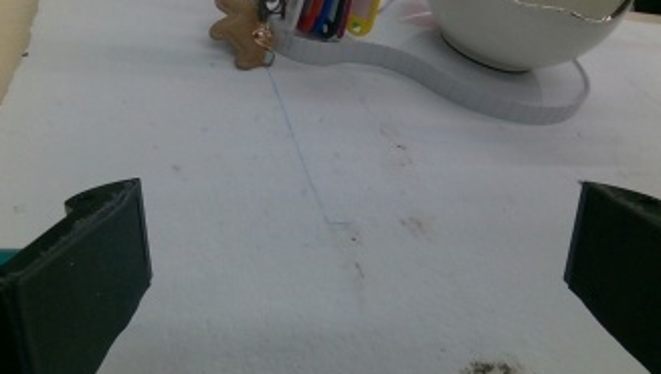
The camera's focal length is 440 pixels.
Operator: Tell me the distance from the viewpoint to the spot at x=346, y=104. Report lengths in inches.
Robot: Around 10.5 inches.
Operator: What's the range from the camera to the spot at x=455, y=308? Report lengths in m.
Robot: Its depth is about 0.185 meters.
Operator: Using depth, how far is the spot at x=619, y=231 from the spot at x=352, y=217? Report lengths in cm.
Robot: I'd say 13.2 centimeters.
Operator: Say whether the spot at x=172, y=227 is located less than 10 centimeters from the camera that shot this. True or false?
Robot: False.
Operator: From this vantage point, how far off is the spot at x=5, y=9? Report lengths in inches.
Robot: 10.9 inches or so.
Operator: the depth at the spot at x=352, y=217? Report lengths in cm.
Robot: Its depth is about 20.5 centimeters.
